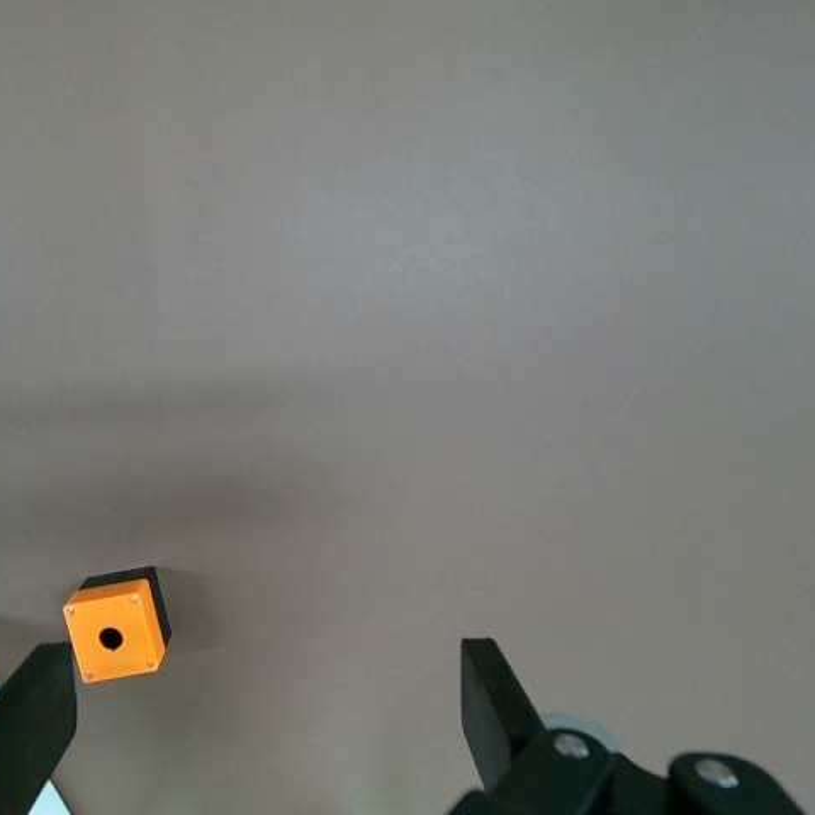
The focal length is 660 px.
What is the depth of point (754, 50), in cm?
56.8
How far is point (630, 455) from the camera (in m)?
0.633
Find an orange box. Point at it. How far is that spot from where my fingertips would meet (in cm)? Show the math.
Where the fingertips would meet: pixel (267, 649), depth ≈ 16.4 cm
Orange box: pixel (116, 615), depth ≈ 60.1 cm
Forward = object depth - fingertip depth = 60.1 - 16.4 = 43.7 cm
Right of the fingertips ≈ -16.8 cm
Down from the fingertips ≈ 12.9 cm
Straight-line distance = sqrt(forward^2 + right^2 + down^2) = sqrt(43.7^2 + (-16.8)^2 + 12.9^2) = 48.6 cm
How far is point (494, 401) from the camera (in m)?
0.625
